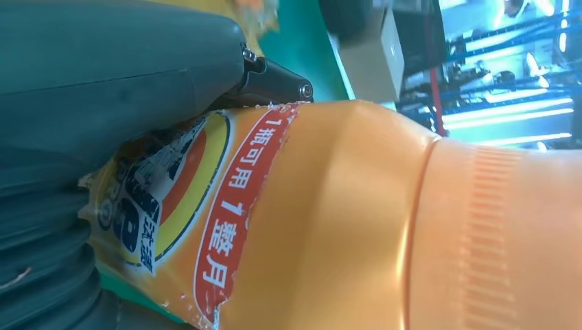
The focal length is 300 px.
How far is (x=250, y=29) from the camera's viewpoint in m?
0.48
